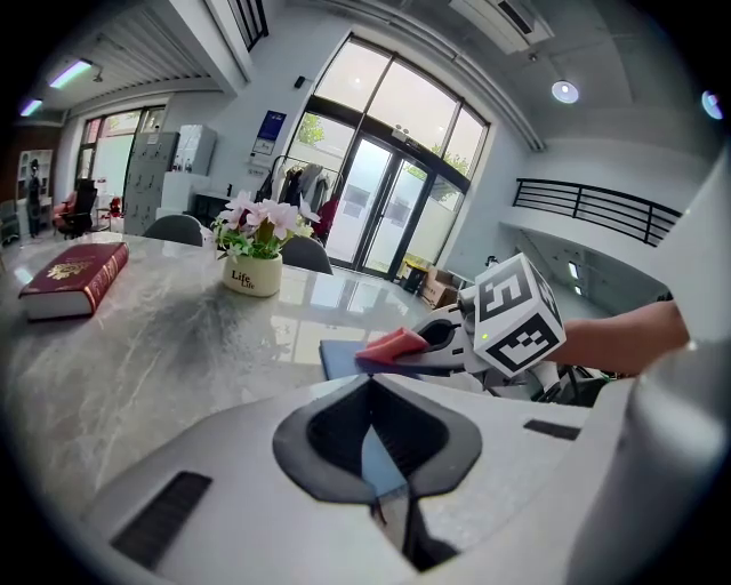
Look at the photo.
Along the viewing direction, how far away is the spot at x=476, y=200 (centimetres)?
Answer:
307.7 centimetres
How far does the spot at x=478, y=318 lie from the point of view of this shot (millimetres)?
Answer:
142 millimetres
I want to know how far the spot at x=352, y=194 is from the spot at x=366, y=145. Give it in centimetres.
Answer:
94.4 centimetres
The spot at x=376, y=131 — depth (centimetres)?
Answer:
240.9 centimetres
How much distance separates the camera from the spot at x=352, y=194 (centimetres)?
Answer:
286.7 centimetres
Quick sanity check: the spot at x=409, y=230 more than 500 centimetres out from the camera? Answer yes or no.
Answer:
no
